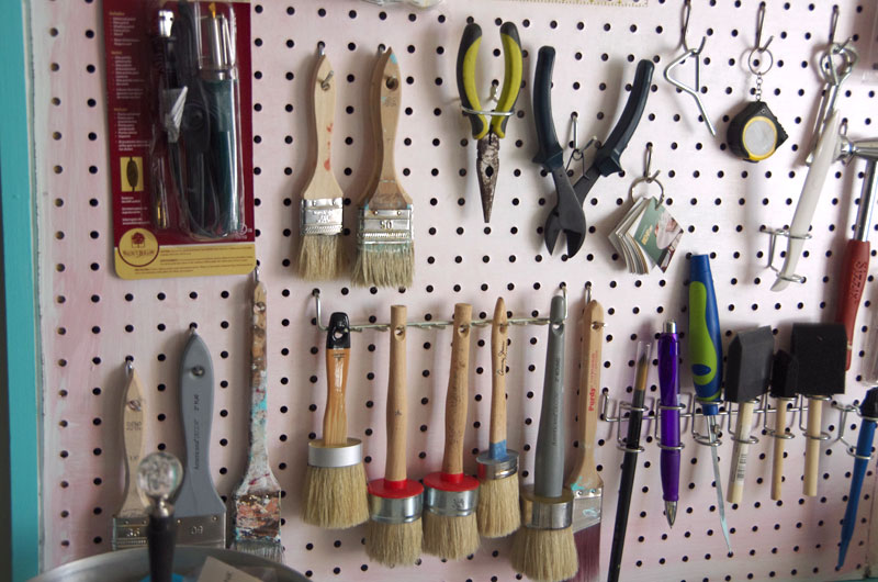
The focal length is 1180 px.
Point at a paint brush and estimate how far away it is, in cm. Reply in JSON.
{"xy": [587, 431], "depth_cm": 97.2}
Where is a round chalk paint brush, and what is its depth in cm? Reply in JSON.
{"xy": [394, 485], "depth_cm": 92.7}
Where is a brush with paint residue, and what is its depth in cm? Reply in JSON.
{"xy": [258, 467], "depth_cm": 91.4}
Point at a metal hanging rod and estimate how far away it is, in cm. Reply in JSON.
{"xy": [434, 323], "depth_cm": 93.9}
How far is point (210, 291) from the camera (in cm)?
90.2
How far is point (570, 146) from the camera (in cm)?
95.2
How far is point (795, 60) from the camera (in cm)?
98.6
